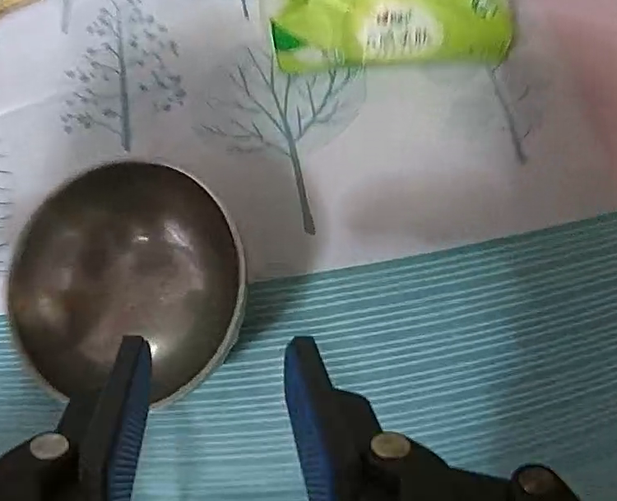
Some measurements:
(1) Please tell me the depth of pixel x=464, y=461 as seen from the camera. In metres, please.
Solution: around 0.209 metres
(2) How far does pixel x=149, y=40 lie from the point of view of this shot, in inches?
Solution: around 11.6 inches
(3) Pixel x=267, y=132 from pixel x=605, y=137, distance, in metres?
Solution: around 0.192 metres
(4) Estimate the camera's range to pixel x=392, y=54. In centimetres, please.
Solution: around 24.6 centimetres
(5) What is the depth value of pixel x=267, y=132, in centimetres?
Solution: around 26.4 centimetres
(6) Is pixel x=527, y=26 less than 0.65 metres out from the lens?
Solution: yes
